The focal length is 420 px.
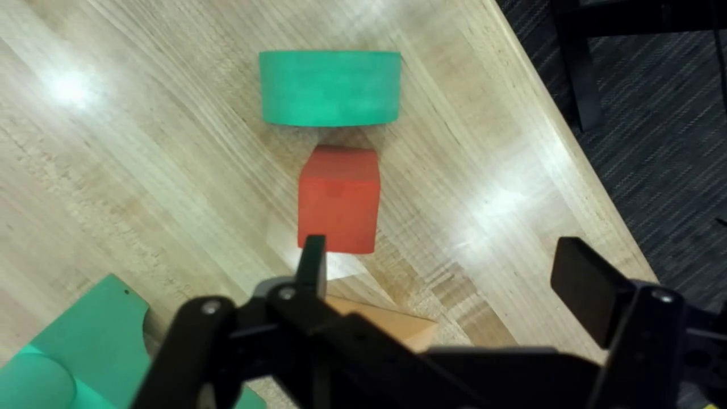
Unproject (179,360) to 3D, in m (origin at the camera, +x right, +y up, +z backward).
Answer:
(-0.038, -0.033, -0.087)

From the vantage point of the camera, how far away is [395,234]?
279 mm

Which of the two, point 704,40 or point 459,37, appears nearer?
point 459,37

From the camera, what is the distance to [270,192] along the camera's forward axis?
0.269 m

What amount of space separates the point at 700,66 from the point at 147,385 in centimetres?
156.3

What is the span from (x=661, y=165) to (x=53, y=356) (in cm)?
155.6

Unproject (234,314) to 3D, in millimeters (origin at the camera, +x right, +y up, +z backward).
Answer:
(-33, -28, -105)

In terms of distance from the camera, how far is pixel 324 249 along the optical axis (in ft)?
0.464

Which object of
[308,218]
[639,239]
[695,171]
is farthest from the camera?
[639,239]

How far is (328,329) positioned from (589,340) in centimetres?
28.3

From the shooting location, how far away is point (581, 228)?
0.905 ft

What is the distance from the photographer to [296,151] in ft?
0.856

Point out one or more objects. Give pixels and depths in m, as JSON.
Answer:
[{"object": "tabletop", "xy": [171, 165], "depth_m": 0.264}]

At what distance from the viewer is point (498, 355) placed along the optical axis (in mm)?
93

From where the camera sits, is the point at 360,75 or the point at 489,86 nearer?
the point at 360,75

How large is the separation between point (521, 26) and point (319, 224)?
46.72 inches

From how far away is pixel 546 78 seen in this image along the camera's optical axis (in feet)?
3.985

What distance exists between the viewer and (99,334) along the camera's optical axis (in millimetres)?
247
